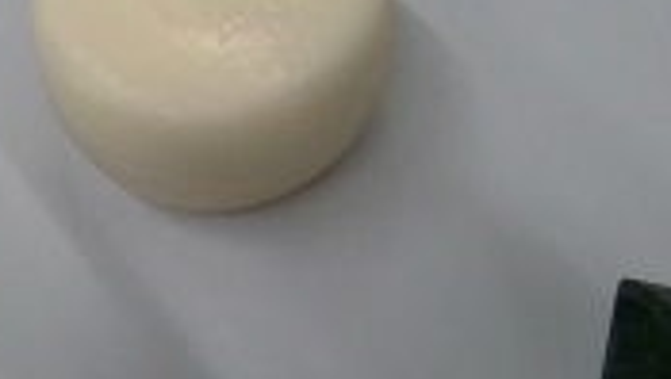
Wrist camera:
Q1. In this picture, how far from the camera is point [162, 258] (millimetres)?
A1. 160

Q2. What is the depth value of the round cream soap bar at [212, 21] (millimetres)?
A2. 144

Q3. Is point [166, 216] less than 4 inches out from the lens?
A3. No

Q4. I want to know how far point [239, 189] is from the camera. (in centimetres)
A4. 14.8

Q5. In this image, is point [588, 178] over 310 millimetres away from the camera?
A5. No

